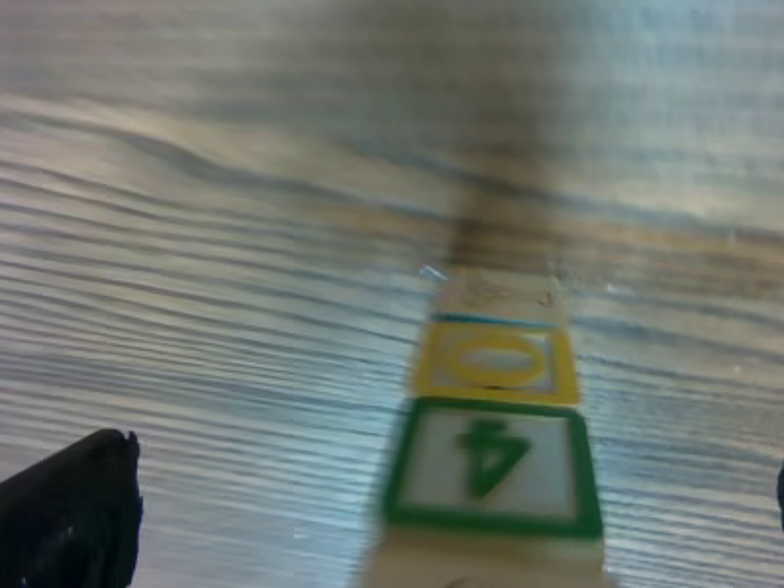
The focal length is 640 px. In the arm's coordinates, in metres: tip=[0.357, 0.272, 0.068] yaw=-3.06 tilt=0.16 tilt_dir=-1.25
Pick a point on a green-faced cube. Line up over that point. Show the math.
Green-faced cube: pixel (492, 475)
Going straight down, the gripper lands at: (475, 468)
Gap right in the picture ~ 0.003 m
Gap up in the picture ~ 0.004 m
Picture right, in the arm's axes = (cos(yaw), sin(yaw)) = (cos(-3.06), sin(-3.06)) = (-0.997, -0.082)
Picture up, in the arm's axes = (-sin(yaw), cos(yaw)) = (0.082, -0.997)
Move = gap right * picture right + gap up * picture up = 0.003 * (-0.997, -0.082) + 0.004 * (0.082, -0.997) = (-0.003, -0.004) m
New position = tip + move = (0.357, 0.272) + (-0.003, -0.004) = (0.354, 0.268) m
Distance to move = sqrt((-0.003)**2 + (-0.004)**2) = 0.005 m
Lined up already (within 0.02 m)? 0.005 < 0.02, so yes
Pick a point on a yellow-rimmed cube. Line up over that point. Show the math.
Yellow-rimmed cube: pixel (489, 361)
Going straight down, the gripper lands at: (475, 468)
Gap right in the picture ~ 0.001 m
Gap up in the picture ~ 0.005 m
Picture right, in the arm's axes = (cos(yaw), sin(yaw)) = (cos(-3.06), sin(-3.06)) = (-0.997, -0.082)
Picture up, in the arm's axes = (-sin(yaw), cos(yaw)) = (0.082, -0.997)
Move = gap right * picture right + gap up * picture up = 0.001 * (-0.997, -0.082) + 0.005 * (0.082, -0.997) = (-0.001, -0.005) m
New position = tip + move = (0.357, 0.272) + (-0.001, -0.005) = (0.356, 0.267) m
Distance to move = sqrt((-0.001)**2 + (-0.005)**2) = 0.005 m
Lined up already (within 0.02 m)? 0.005 < 0.02, so yes
